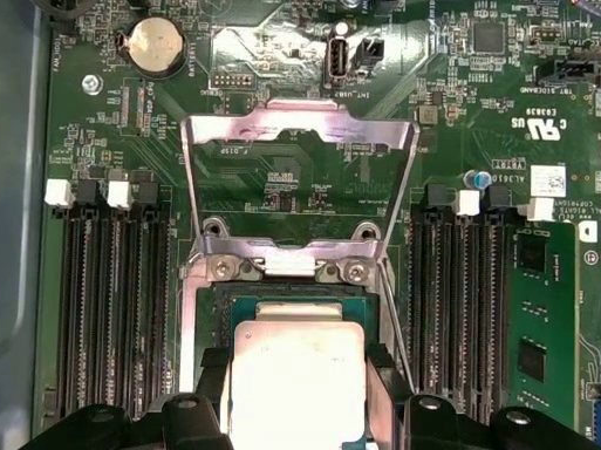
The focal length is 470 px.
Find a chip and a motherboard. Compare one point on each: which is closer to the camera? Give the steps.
Chip: pixel (532, 356), depth ~ 14.8 cm
Motherboard: pixel (552, 107), depth ~ 17.1 cm
Comparison: 14.8 < 17.1
Answer: chip
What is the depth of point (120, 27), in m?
0.172
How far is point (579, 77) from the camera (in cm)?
16.5
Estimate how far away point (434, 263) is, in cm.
16.5
